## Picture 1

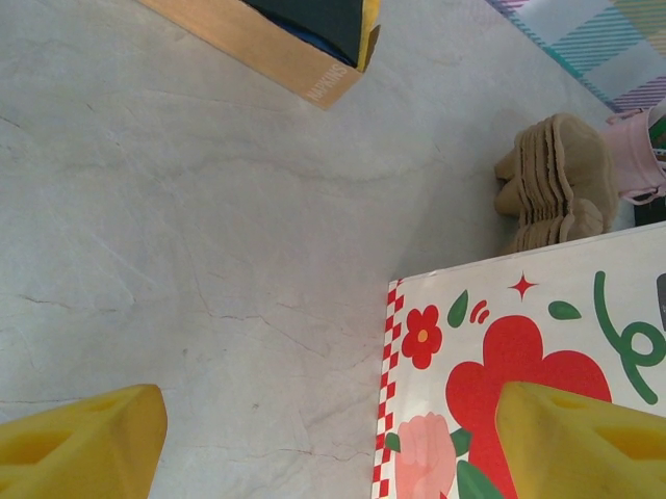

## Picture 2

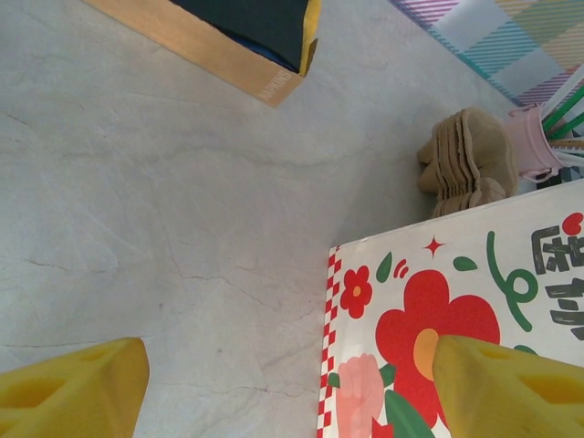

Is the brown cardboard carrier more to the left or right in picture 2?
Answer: left
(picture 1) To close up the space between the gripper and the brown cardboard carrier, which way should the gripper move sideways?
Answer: left
